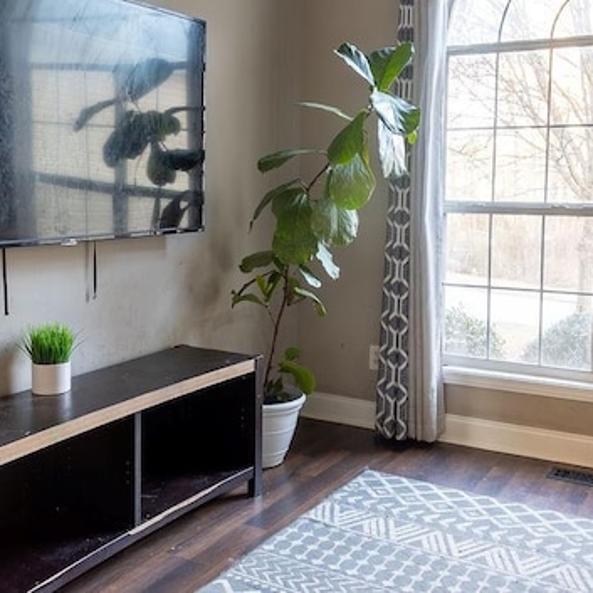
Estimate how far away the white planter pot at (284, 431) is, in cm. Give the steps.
Opposite edges: (293, 398), (268, 469)
Physical span ≈ 31.7 cm
Span in pixels = √((293 − 268)² + (469 − 398)²) = 75 px
Focal length ≈ 760 px
Depth = focal length × physical span / span in pixels = 760 × 31.7 / 75 = 321.2 cm
